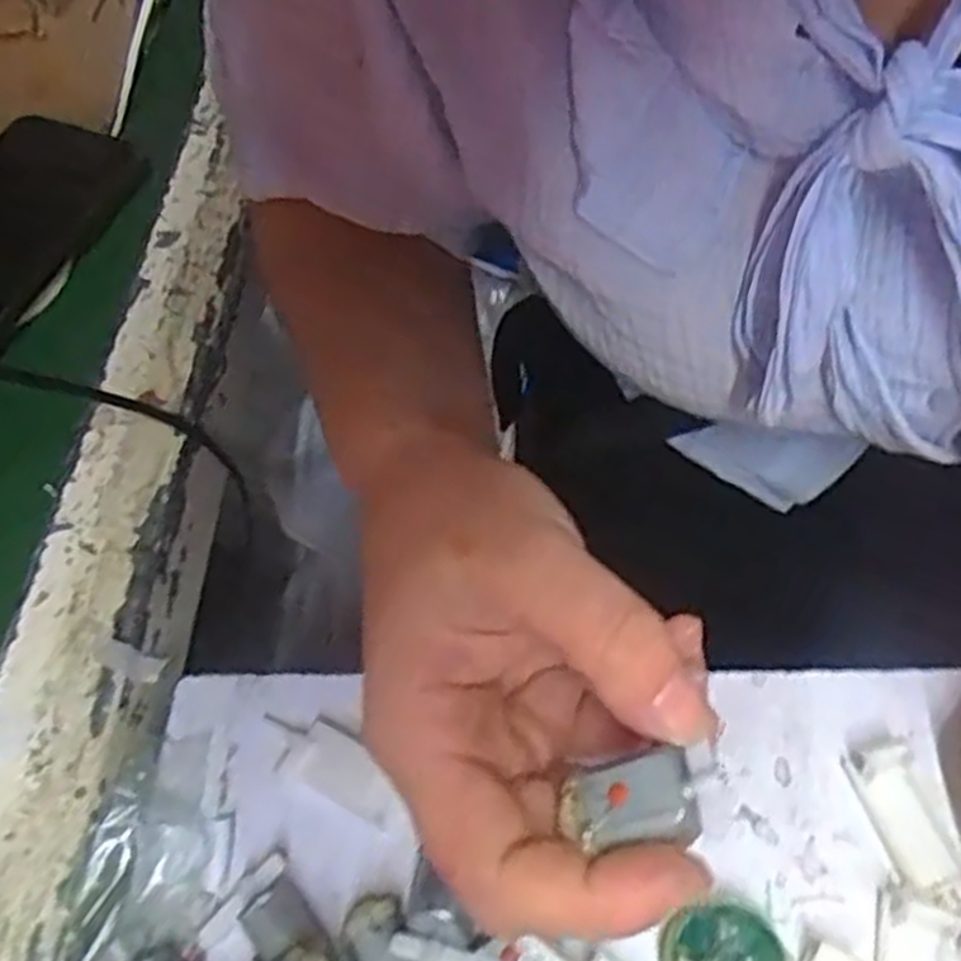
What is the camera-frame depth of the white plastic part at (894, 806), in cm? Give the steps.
Edge pixels: (871, 745), (937, 890)
Actual size across the view ≈ 4.7 cm
Size in the image = sqrt((937 - 871)^2 + (890 - 745)^2) = 159 px
Focal length ≈ 950 px
Distance = focal length * actual size / size in the image = 950 * 4.7 / 159 = 28.1 cm
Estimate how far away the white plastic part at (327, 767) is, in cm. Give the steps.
Edge pixels: (288, 746), (393, 803)
Actual size across the view ≈ 3.8 cm
Size in the image = sqrt((393 - 288)^2 + (803 - 746)^2) = 119 px
Distance = focal length * actual size / size in the image = 950 * 3.8 / 119 = 30.3 cm
